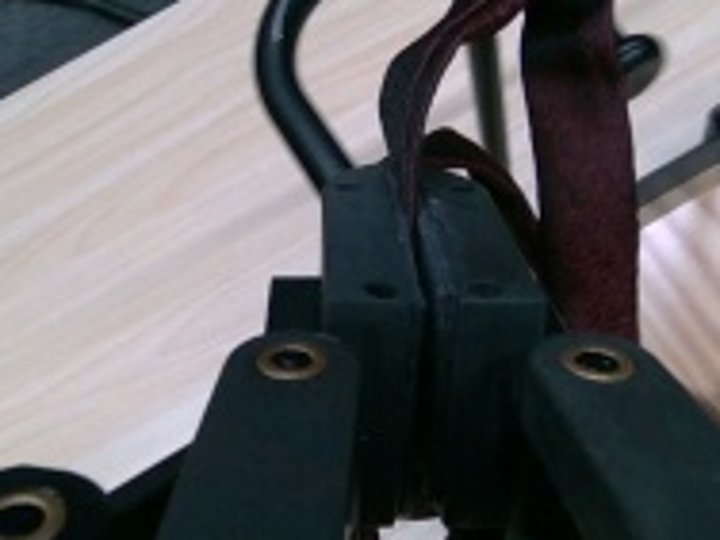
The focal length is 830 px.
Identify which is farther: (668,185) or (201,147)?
(201,147)

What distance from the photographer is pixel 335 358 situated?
0.077m

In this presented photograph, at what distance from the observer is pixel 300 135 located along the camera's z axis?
0.134 m

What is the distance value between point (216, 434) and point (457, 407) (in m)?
0.029

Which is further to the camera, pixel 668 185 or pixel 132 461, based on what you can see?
pixel 132 461

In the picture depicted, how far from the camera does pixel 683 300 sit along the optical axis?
28.8 cm

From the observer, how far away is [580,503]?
6.7 centimetres

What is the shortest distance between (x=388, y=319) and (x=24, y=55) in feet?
4.584

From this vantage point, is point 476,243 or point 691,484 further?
point 476,243

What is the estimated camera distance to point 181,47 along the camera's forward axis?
41.1 centimetres

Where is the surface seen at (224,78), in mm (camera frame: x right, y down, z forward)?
(-65, -92, 395)

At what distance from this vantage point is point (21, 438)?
0.337m

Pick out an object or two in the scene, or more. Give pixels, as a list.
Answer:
- strap [591, 124]

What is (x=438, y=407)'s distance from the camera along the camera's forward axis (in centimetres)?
8.7

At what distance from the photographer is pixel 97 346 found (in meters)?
0.347

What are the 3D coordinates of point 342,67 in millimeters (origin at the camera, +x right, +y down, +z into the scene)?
(-8, -94, 380)

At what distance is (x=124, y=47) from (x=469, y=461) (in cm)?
38.3
